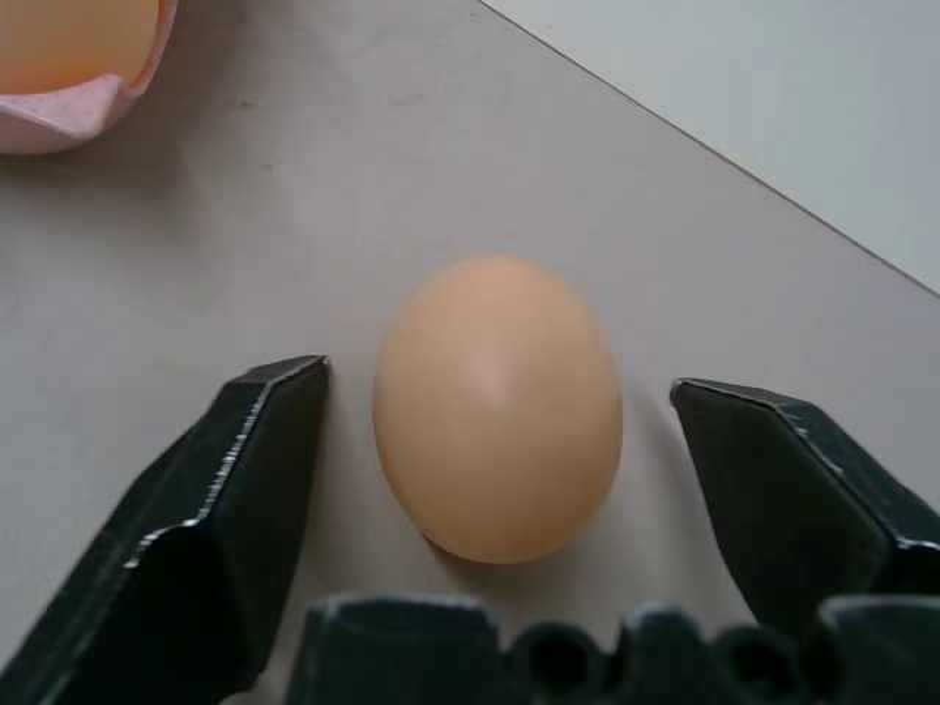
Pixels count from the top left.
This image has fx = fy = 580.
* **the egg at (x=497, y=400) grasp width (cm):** 4
